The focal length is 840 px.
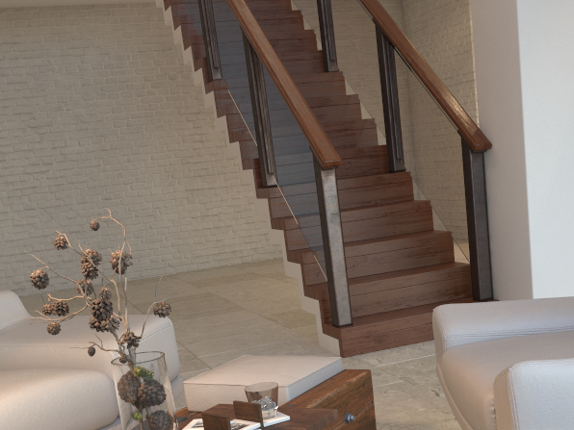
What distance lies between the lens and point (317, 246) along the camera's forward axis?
4.81 m

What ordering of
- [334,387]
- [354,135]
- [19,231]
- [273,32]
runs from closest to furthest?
[334,387], [354,135], [273,32], [19,231]

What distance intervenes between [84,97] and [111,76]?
37cm

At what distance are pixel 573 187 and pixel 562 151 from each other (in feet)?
0.66

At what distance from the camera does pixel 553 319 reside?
2.67 m

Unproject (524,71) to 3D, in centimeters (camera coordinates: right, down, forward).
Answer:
(121, -72, 440)

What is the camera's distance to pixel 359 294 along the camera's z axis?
4.79 m

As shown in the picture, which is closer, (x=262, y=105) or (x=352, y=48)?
(x=262, y=105)

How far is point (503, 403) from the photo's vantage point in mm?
1955

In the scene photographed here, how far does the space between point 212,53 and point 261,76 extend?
43.2 inches

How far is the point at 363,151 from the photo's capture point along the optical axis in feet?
19.3

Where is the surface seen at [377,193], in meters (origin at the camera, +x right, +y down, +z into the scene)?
(0.59, -0.13, 5.63)

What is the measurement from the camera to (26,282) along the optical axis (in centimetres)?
929

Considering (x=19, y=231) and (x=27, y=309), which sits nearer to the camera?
(x=27, y=309)

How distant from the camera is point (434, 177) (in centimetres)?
528

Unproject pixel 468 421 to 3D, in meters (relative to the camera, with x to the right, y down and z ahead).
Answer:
(0.52, 0.59, 2.34)

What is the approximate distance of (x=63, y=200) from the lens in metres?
9.41

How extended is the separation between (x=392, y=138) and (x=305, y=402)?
352 centimetres

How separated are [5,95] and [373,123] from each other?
467 cm

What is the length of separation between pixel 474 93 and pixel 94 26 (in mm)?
4025

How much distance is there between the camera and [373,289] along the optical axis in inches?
190

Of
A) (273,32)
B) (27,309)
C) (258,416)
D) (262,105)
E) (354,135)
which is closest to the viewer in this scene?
(258,416)

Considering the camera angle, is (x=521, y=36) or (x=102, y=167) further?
(x=102, y=167)
